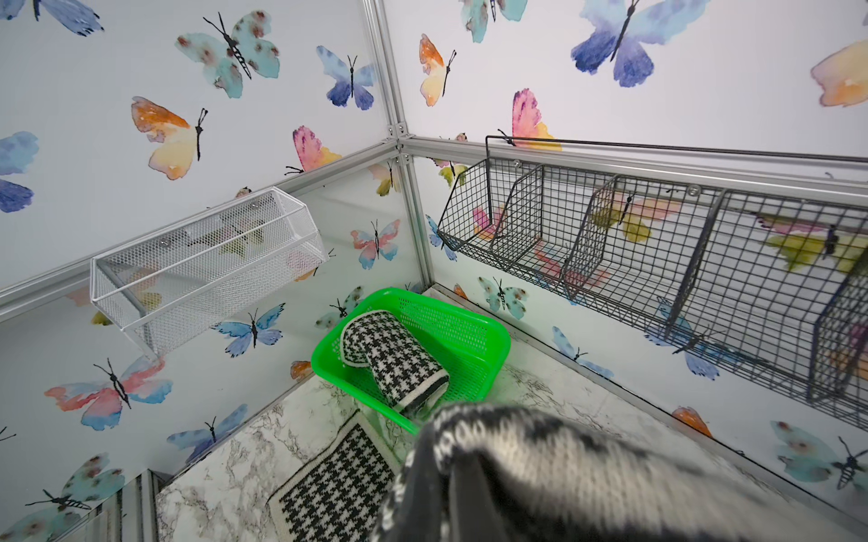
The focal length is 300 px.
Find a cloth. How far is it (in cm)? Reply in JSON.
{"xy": [378, 343], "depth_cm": 61.1}
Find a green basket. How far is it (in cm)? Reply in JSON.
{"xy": [462, 337], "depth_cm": 68.8}
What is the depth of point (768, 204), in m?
0.322
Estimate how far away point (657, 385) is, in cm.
54.6
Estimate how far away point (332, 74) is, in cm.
61.1
